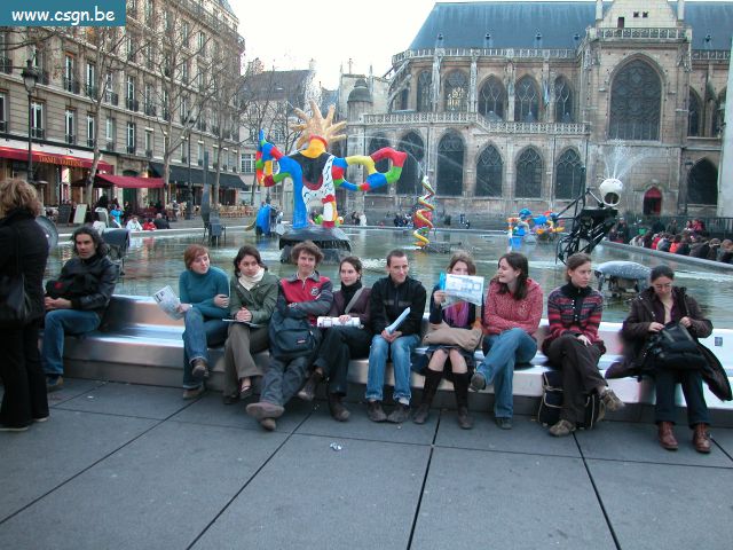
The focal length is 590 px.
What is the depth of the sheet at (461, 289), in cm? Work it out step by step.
Opposite edges: (438, 287), (484, 291)
Actual span across the line of sight ~ 33.9 cm
Span in the image = sqrt((484 - 438)**2 + (291 - 287)**2) = 46 px
Depth = focal length * actual span / span in the image = 590 * 33.9 / 46 = 434.8 cm
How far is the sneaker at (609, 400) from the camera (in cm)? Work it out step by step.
Opposite edges: (602, 388), (619, 409)
Actual span across the line of sight ~ 19.6 cm
Span in the image = sqrt((619 - 602)**2 + (409 - 388)**2) = 27 px
Depth = focal length * actual span / span in the image = 590 * 19.6 / 27 = 428.3 cm
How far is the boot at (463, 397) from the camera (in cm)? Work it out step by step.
Opposite edges: (461, 373), (464, 429)
Actual span across the line of sight ~ 41.5 cm
Span in the image = sqrt((464 - 461)**2 + (429 - 373)**2) = 56 px
Depth = focal length * actual span / span in the image = 590 * 41.5 / 56 = 437.2 cm
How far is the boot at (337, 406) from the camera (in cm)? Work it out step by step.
Opposite edges: (332, 393), (344, 422)
Actual span across the line of sight ~ 23.3 cm
Span in the image = sqrt((344 - 332)**2 + (422 - 393)**2) = 31 px
Depth = focal length * actual span / span in the image = 590 * 23.3 / 31 = 443.5 cm
